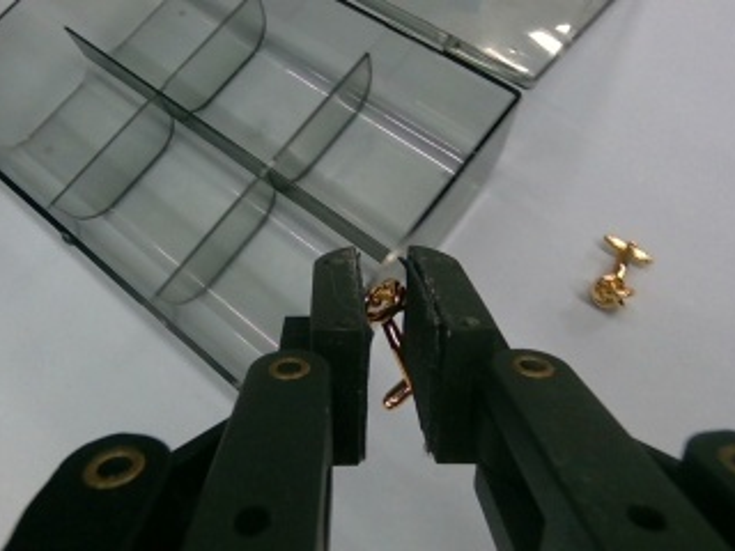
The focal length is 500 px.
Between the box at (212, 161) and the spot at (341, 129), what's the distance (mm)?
56 millimetres
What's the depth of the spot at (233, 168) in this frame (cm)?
20.8 centimetres
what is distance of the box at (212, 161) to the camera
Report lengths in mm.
210 millimetres
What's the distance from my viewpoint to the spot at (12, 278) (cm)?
20.5 centimetres
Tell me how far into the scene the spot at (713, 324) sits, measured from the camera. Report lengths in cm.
17.4 centimetres
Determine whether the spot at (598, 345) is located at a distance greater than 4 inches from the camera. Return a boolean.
true
